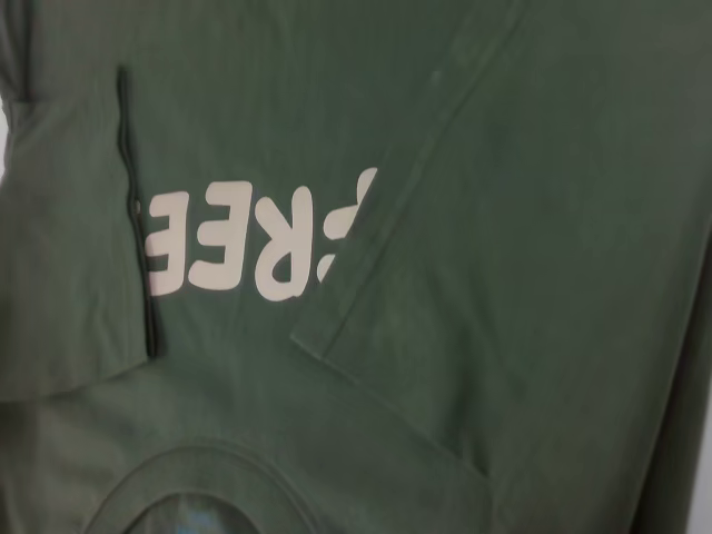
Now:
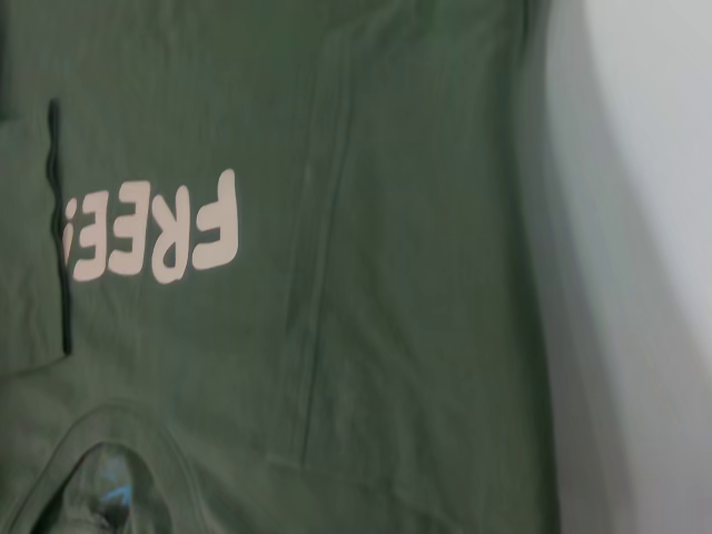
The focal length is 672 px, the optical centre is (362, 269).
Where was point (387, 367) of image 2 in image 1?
out of view
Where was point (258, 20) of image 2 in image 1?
[434, 211]
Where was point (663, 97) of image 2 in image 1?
out of view
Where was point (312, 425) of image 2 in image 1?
out of view
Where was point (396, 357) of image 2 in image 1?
out of view
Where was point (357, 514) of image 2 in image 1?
out of view
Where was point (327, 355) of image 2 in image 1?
out of view
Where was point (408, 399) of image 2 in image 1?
out of view
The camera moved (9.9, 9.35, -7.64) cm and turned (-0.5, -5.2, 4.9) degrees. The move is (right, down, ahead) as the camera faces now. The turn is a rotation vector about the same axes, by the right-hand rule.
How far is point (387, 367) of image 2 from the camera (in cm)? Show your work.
Match in image 1: out of view, so can't triangulate
Estimated depth ≈ 25.7 cm
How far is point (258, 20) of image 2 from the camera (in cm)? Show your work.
Match in image 1: (434, 211)
Lens distortion: small
Corrected for the turn = (434, 211) rotated by (0.5, 5.2, -4.9) degrees = (491, 196)
Shift in x = 491 - 258 = 233 px
Pixels from centre = 491 - 362 = 129 px
Depth = (focal length * move right - pixels from centre * move ahead) / shift = (672 * 9.9 - 129 * (-7.64)) / 233 = (6652.8 - (-985.56)) / 233 = 7638.36 / 233 = 32.8 cm
